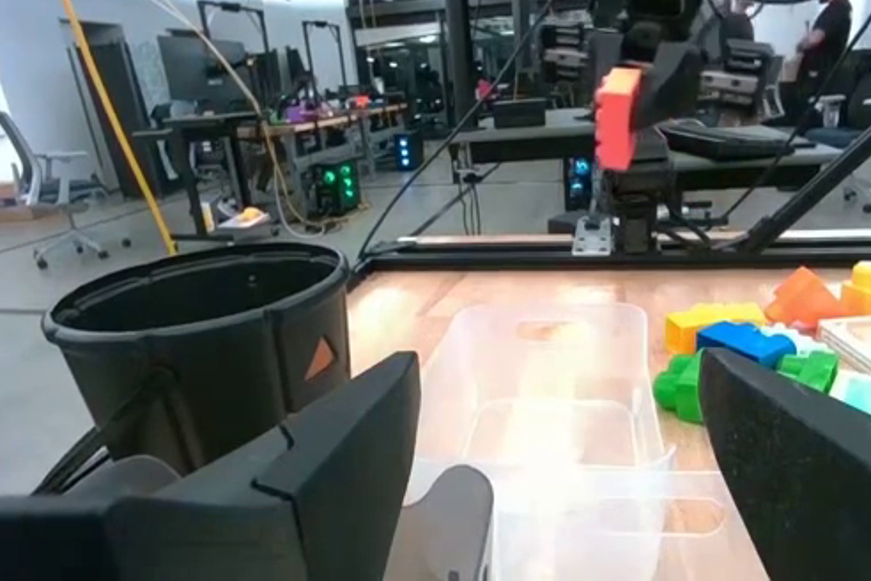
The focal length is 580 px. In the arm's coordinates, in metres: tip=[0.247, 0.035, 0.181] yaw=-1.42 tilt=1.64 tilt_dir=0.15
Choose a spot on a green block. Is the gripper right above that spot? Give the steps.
Green block: at (811, 369)
Spot straight below the gripper: below the image
Gap right in the image: about 0.191 m
Gap up in the image: about 0.260 m
Image right, in the arm's axes = (cos(yaw), sin(yaw)) = (cos(-1.42), sin(-1.42)) = (0.150, -0.989)
Image up, in the arm's axes = (-sin(yaw), cos(yaw)) = (0.989, 0.150)
Move = gap right * image right + gap up * image up = 0.191 * (0.150, -0.989) + 0.260 * (0.989, 0.150) = (0.286, -0.150) m
Goal = tip + move = (0.247, 0.035) + (0.286, -0.150) = (0.533, -0.115) m
Distance to move = sqrt(0.286^2 + (-0.150)^2) = 0.323 m
Lined up (within 0.02 m)? 0.323 >= 0.02, so no
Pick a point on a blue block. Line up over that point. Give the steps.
Blue block: at (760, 344)
Spot straight below the gripper: below the image
Gap right in the image: about 0.167 m
Gap up in the image: about 0.287 m
Image right, in the arm's axes = (cos(yaw), sin(yaw)) = (cos(-1.42), sin(-1.42)) = (0.150, -0.989)
Image up, in the arm's axes = (-sin(yaw), cos(yaw)) = (0.989, 0.150)
Move = gap right * image right + gap up * image up = 0.167 * (0.150, -0.989) + 0.287 * (0.989, 0.150) = (0.309, -0.122) m
Goal = tip + move = (0.247, 0.035) + (0.309, -0.122) = (0.556, -0.087) m
Distance to move = sqrt(0.309^2 + (-0.122)^2) = 0.332 m
Lined up before moving (within 0.02 m)? 0.332 >= 0.02, so no
